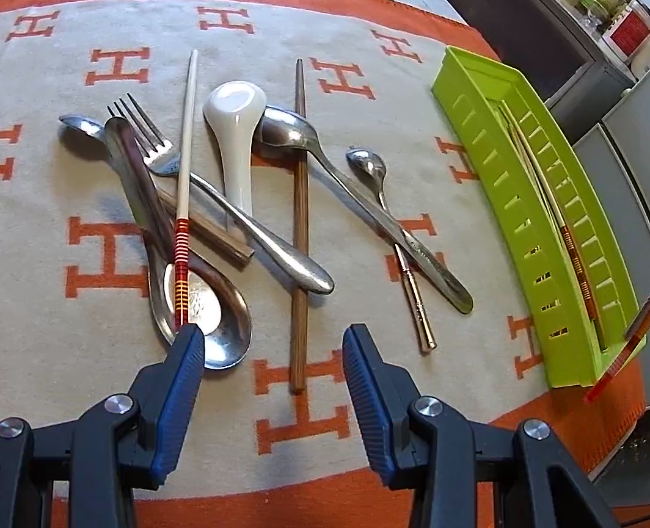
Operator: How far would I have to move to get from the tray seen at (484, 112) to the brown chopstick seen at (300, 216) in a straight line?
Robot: 180 mm
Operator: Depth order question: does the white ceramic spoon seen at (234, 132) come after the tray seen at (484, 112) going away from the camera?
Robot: No
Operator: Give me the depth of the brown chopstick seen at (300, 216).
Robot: 209 mm
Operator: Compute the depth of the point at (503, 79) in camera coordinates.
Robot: 333 mm
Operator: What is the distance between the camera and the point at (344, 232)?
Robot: 219 mm
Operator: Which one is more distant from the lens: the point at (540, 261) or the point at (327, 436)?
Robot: The point at (540, 261)
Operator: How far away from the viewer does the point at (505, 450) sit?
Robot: 73 mm
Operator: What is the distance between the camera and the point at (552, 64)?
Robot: 623 mm
